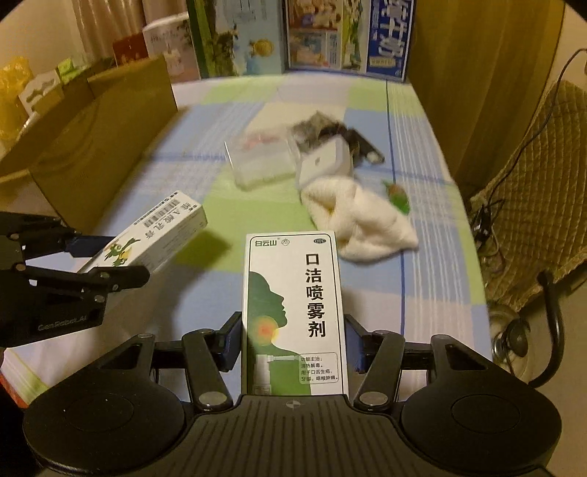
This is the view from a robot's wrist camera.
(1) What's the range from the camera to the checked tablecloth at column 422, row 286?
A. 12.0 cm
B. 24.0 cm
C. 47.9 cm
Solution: B
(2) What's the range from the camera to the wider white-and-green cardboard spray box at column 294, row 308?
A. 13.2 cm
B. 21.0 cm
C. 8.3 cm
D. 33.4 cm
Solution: A
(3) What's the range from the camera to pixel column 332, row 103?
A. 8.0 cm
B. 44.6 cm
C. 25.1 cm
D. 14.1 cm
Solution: B
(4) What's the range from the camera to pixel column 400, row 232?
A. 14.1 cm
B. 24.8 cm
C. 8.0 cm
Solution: B
